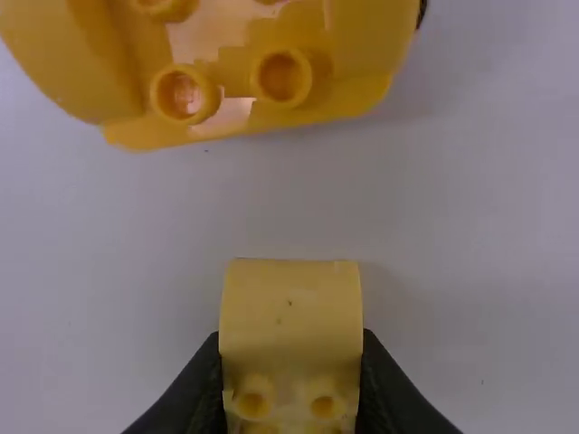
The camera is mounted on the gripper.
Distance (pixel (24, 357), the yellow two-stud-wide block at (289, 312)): 86 mm
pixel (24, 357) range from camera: 105 mm
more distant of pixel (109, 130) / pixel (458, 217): Pixel (458, 217)
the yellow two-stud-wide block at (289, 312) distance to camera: 79 mm
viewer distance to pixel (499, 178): 79 mm
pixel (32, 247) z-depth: 91 mm
